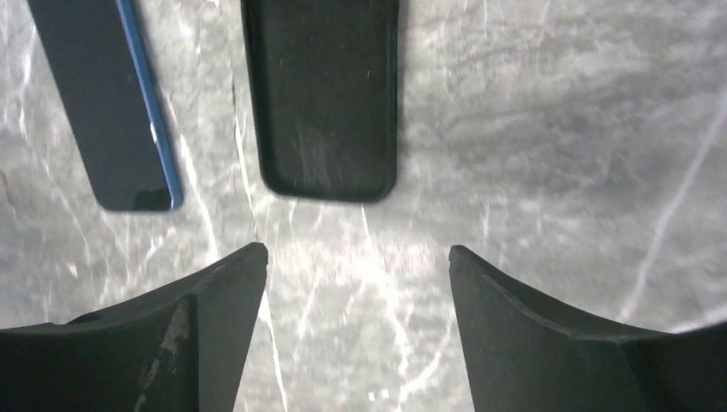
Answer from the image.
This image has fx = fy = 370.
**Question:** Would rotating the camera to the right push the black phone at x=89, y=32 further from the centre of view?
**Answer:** yes

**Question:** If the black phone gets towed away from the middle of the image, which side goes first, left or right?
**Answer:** left

